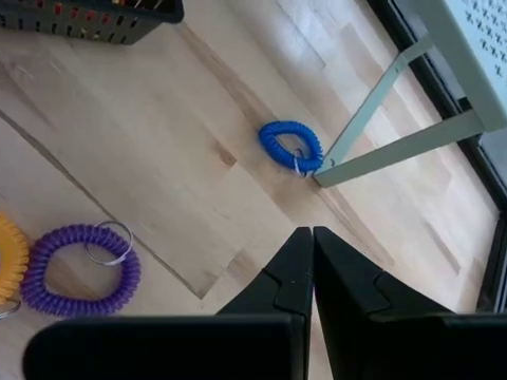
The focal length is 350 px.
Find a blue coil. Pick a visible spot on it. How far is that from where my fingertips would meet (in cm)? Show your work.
Where the fingertips would meet: at (319, 246), depth ~ 10.9 cm
Blue coil: at (305, 164), depth ~ 27.9 cm
Ahead = object depth - fingertip depth = 27.9 - 10.9 = 17.0 cm
Right of the fingertips ~ 0.5 cm
Down from the fingertips ~ -3.8 cm
Straight-line distance = sqrt(ahead**2 + right**2 + down**2) = sqrt(17.0**2 + 0.5**2 + (-3.8)**2) = 17.4 cm
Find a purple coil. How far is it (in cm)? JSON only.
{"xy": [57, 305], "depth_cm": 16.8}
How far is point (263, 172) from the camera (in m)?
0.266
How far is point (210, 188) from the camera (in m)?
0.237
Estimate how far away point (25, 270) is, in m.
0.161
